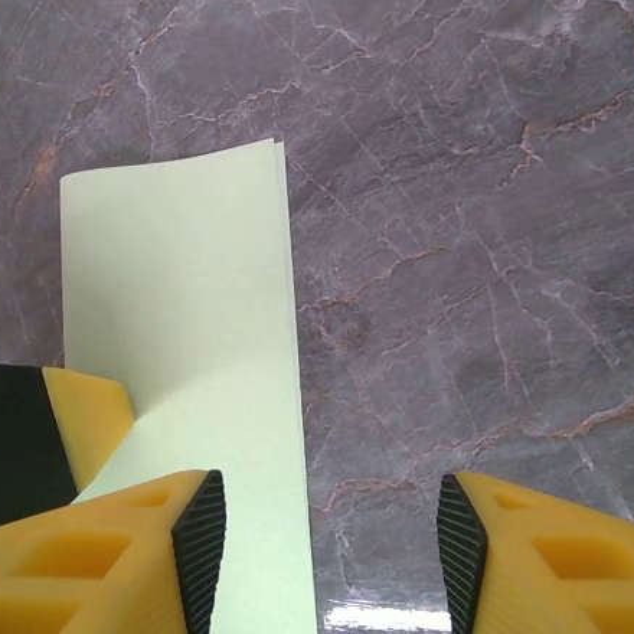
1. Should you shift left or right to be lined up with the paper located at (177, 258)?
left
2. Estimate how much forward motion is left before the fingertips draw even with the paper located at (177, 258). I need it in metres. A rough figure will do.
0.11 m
